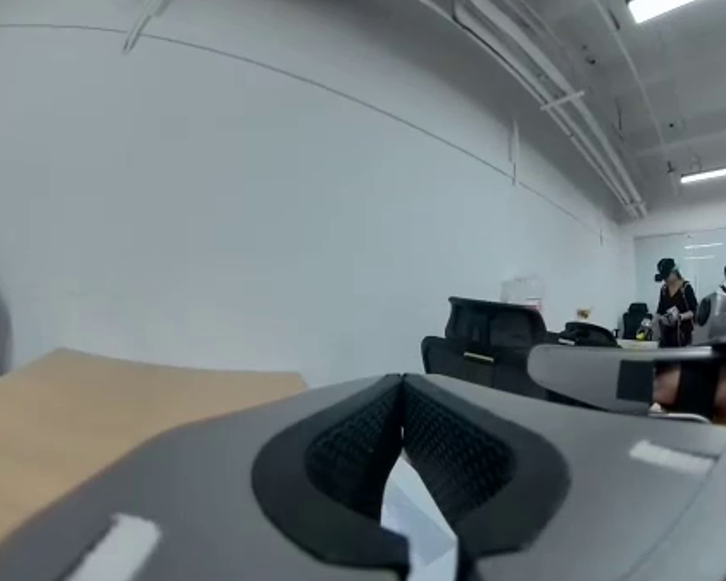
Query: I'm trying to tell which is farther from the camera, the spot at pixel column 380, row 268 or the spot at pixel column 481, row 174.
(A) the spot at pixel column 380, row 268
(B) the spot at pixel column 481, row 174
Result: B
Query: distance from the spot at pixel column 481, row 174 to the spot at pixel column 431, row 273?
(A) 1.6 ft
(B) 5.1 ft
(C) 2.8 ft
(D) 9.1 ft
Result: C
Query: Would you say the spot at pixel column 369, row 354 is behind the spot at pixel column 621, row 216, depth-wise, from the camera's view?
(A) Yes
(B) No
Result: B
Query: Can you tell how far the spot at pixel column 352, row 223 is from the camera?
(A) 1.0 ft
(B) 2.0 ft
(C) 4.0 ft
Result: C
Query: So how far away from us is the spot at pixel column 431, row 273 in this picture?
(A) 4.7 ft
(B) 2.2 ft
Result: A
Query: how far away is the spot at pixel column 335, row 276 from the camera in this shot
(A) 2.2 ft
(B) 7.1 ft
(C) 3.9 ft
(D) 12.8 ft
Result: C
